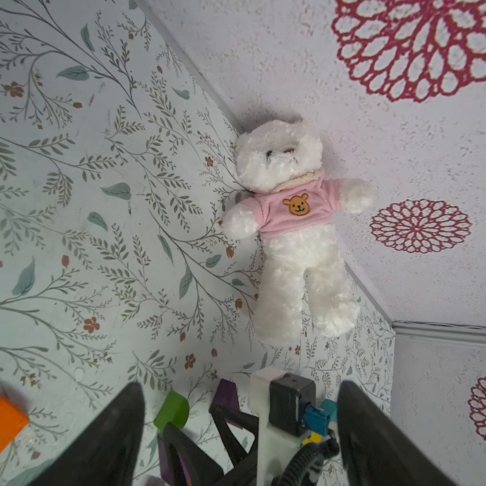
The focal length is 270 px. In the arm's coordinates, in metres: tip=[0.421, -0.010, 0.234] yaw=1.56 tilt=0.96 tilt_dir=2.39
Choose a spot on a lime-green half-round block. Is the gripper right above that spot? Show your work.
Lime-green half-round block: pixel (173, 412)
Spot straight below the gripper: (75, 331)
Gap right in the image ≈ -0.027 m (measured in the arm's xy plane; from this camera angle, the point appears right of the landing spot)
Gap up in the image ≈ 0.001 m
Image right, in the arm's axes = (cos(yaw), sin(yaw)) = (cos(1.56), sin(1.56)) = (0.011, 1.000)
Image up, in the arm's axes = (-sin(yaw), cos(yaw)) = (-1.000, 0.011)
Move = gap right × image right + gap up × image up = -0.027 × (0.011, 1.000) + 0.001 × (-1.000, 0.011) = (-0.001, -0.027) m
Target = tip + move = (0.421, -0.010) + (-0.001, -0.027) = (0.420, -0.037) m
Length of the move = √((-0.001)² + (-0.027)²) = 0.027 m
Lined up (within 0.02 m)? 0.027 ≥ 0.02, so no
